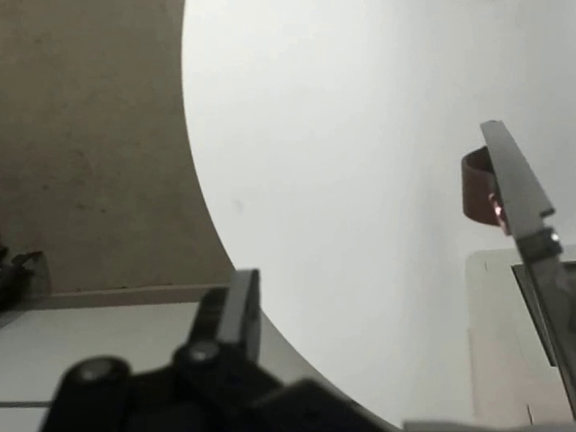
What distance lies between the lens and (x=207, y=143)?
28.45 inches

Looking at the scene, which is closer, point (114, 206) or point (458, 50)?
point (458, 50)

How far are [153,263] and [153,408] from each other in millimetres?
1830

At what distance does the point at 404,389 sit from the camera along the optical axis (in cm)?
73.3

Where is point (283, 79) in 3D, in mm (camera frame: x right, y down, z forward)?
(-4, -152, 671)

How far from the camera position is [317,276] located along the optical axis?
0.725m

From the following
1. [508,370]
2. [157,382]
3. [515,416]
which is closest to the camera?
[157,382]

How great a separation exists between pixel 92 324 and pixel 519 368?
1.443 meters

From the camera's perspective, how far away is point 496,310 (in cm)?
51.8

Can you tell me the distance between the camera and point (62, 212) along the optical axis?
1937 millimetres

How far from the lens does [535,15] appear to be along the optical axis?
58.1cm

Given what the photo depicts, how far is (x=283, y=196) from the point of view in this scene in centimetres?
71.0

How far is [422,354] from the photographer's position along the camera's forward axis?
71.3cm

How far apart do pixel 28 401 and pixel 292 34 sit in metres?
1.032

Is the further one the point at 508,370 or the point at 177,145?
the point at 177,145

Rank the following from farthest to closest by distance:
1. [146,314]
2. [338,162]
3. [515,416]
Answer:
[146,314] → [338,162] → [515,416]

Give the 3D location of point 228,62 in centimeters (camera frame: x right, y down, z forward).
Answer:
(-6.7, -17.5, 68.6)

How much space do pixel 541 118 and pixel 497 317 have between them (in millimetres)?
227

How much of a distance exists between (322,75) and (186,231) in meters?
1.240

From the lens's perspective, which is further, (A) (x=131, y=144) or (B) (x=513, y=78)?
(A) (x=131, y=144)

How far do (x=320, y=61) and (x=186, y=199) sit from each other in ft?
3.950

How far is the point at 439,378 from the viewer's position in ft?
2.351

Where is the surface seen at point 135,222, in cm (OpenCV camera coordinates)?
(-47.3, 1.9, 187.3)
